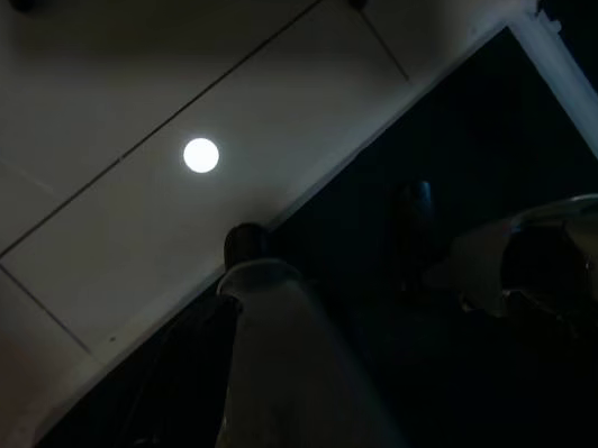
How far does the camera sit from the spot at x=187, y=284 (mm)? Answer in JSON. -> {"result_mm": 604}
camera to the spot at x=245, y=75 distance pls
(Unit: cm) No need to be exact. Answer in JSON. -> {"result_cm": 59}
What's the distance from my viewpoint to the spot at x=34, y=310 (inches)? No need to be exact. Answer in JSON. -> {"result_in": 23}
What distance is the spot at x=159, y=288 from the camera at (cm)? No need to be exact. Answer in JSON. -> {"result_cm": 60}
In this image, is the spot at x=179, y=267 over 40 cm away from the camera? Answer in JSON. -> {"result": true}
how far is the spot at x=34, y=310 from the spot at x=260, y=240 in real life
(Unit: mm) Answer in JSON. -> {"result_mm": 293}
